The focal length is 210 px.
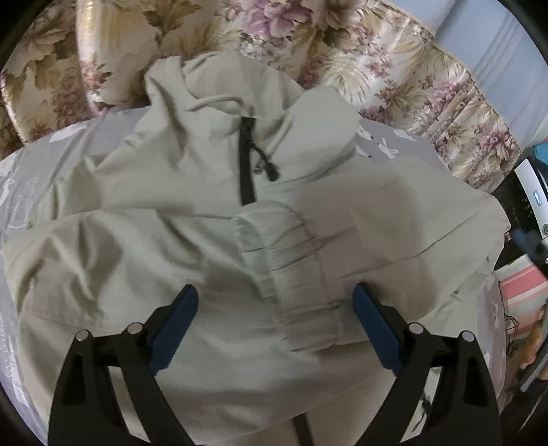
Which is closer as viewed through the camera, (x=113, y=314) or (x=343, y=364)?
(x=113, y=314)

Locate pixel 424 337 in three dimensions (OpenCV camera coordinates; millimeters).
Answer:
(61, 45, 60)

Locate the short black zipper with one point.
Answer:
(248, 160)

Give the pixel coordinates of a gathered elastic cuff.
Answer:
[291,271]

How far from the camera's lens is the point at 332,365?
123mm

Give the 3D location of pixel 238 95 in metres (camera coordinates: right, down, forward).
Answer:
(-0.034, -0.122, 0.169)

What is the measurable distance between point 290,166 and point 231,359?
6.19 inches

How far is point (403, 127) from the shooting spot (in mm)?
447

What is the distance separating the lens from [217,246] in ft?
0.469

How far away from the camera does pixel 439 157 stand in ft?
1.244

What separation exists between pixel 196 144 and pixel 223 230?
7.7 cm

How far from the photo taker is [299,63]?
289 mm

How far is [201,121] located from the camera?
154 mm

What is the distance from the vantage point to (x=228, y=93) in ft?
0.547

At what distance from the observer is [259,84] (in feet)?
0.605

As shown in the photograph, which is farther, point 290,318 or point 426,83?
point 426,83

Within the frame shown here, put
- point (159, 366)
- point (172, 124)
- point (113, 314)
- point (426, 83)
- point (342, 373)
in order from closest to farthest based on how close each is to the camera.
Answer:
1. point (159, 366)
2. point (113, 314)
3. point (342, 373)
4. point (172, 124)
5. point (426, 83)

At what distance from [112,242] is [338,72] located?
0.468 metres

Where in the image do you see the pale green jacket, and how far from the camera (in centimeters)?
[191,240], 13.9 centimeters

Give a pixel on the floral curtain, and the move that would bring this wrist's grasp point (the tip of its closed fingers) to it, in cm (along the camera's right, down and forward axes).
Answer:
(360, 58), offset (16.9, -36.4, 16.1)

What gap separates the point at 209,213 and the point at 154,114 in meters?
0.109
